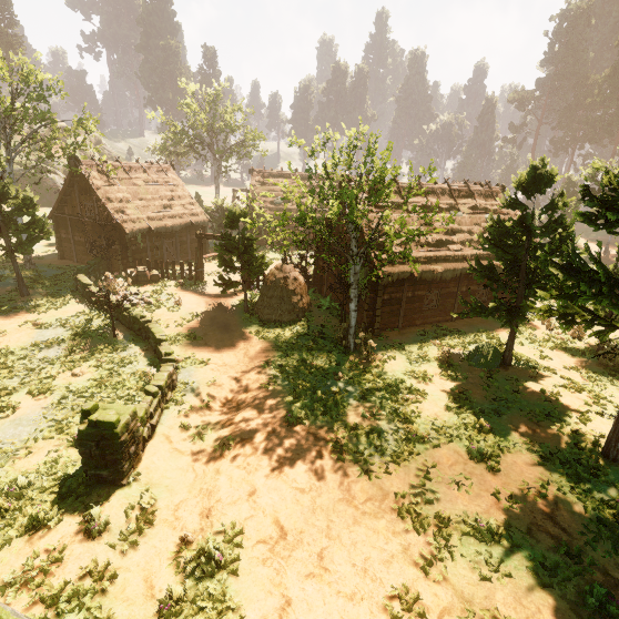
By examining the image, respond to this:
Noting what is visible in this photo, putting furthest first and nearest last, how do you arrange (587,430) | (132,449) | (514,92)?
(514,92), (587,430), (132,449)

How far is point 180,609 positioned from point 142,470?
418 cm

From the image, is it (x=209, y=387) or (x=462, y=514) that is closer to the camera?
(x=462, y=514)

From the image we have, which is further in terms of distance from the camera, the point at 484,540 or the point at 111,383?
the point at 111,383

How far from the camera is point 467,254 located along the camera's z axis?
2014 cm

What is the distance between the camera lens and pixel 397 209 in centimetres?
2021

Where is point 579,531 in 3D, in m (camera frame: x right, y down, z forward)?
(6.68, 5.46, 8.62)

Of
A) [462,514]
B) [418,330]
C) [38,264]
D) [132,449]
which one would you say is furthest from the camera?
[38,264]

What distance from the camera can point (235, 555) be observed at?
8534mm

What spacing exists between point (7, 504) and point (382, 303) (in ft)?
52.0

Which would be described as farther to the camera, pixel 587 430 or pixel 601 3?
pixel 601 3

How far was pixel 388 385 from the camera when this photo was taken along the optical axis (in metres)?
14.9

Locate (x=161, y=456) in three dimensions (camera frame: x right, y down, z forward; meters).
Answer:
(-4.58, 4.56, 11.54)

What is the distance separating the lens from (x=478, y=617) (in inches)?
282

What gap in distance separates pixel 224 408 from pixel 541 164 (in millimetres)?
15557

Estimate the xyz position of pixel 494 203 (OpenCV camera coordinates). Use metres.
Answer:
(12.49, -7.16, 22.99)

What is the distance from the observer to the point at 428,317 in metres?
20.7

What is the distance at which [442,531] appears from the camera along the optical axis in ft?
29.1

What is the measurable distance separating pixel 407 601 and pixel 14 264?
25482 millimetres

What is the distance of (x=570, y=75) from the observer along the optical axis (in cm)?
5720

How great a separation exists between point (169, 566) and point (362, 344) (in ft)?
35.1

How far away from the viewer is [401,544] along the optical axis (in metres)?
8.72

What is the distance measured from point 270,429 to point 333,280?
12704 millimetres
